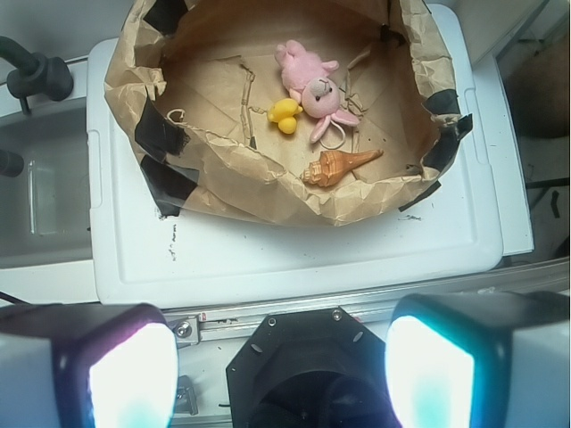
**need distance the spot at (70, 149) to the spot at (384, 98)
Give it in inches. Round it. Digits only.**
13

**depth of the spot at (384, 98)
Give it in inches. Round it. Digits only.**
12

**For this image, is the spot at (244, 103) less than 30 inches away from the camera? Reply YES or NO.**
YES.

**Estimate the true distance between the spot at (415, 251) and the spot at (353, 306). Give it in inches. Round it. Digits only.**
3

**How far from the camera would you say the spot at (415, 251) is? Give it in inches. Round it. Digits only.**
11

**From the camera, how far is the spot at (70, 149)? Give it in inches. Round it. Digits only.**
12

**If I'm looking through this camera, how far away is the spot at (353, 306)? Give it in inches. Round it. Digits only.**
11

